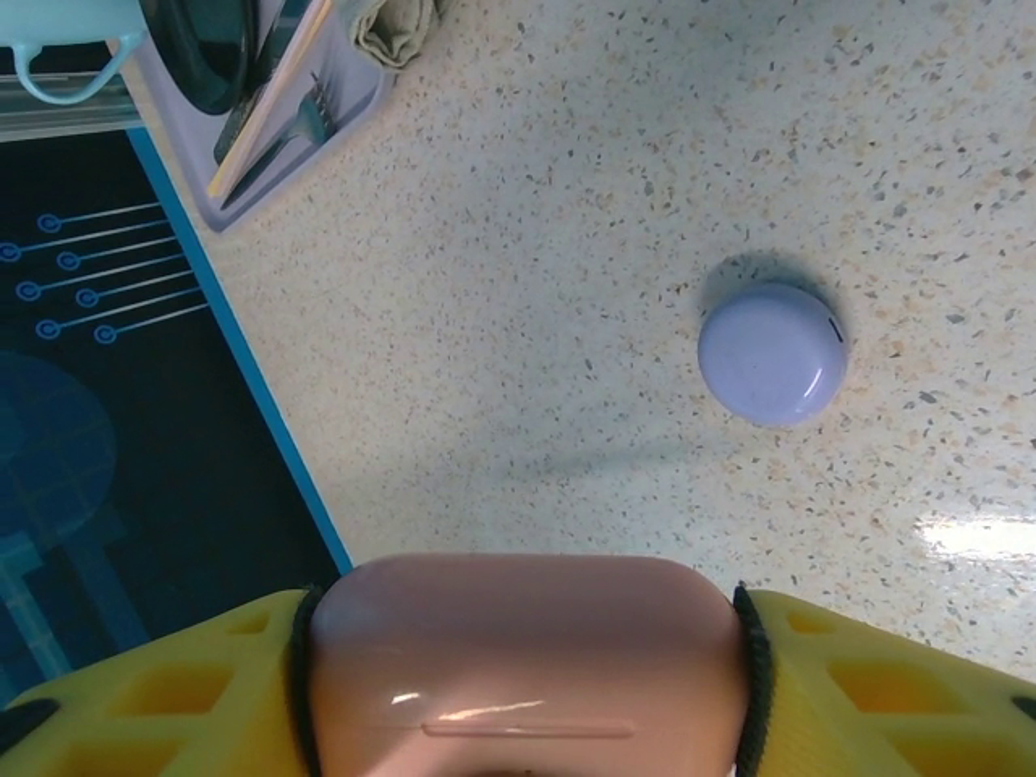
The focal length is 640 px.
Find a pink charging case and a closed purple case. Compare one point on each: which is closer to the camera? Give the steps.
Pink charging case: pixel (522, 656), depth ≈ 7.4 cm
Closed purple case: pixel (774, 353), depth ≈ 20.5 cm
Compare the depths: 7.4 < 20.5
Answer: pink charging case
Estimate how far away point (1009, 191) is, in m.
0.164
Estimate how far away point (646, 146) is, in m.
0.231
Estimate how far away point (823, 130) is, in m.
0.189
